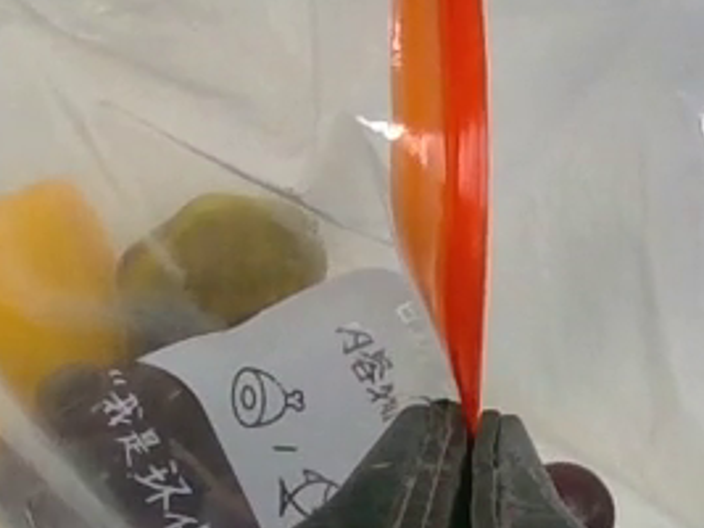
### Would you say the spot at (114, 518) sits under 20 centimetres away from the camera?
(a) Yes
(b) No
b

### camera to the spot at (80, 56) distance pls
(a) 66 centimetres
(b) 117 centimetres
(c) 37 centimetres
(d) 21 centimetres
c

### Which lies at a shorter distance from the camera: the spot at (141, 447) or the spot at (154, 175)?
(a) the spot at (141, 447)
(b) the spot at (154, 175)
a

